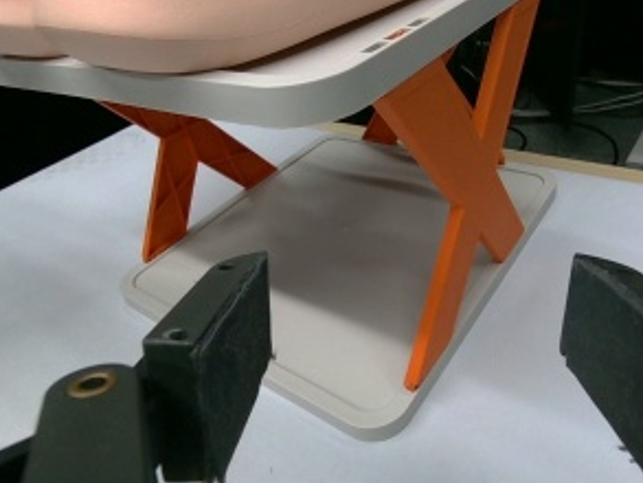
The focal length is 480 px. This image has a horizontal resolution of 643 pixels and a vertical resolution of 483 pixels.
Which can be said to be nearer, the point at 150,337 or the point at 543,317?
the point at 150,337

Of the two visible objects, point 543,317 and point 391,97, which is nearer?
point 391,97

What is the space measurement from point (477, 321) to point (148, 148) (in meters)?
0.45

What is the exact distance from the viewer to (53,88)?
21.8 cm

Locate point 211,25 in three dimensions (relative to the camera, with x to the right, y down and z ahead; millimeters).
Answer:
(-31, -62, 141)

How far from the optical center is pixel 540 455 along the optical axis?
0.21 meters

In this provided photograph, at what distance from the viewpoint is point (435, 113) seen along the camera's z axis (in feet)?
0.57

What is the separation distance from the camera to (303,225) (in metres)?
0.37

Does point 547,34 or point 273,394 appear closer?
point 273,394

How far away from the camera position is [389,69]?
0.467 feet

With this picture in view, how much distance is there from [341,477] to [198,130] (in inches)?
10.52

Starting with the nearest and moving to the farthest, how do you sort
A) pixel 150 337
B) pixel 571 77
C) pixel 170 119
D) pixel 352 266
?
pixel 150 337
pixel 352 266
pixel 170 119
pixel 571 77

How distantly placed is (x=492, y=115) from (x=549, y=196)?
15.6cm

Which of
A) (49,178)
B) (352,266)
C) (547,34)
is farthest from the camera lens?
(547,34)

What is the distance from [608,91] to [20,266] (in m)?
2.19

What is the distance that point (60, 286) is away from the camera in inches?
15.53

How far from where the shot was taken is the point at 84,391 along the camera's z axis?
0.07 metres

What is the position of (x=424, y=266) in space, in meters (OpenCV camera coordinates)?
(0.068, 0.017, 0.308)

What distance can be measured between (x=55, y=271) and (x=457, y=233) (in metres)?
0.34

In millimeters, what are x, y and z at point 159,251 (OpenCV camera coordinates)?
(-123, 8, 379)

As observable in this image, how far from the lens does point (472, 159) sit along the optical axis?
0.688 feet

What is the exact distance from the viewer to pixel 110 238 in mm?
439

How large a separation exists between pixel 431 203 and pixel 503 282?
0.09 meters
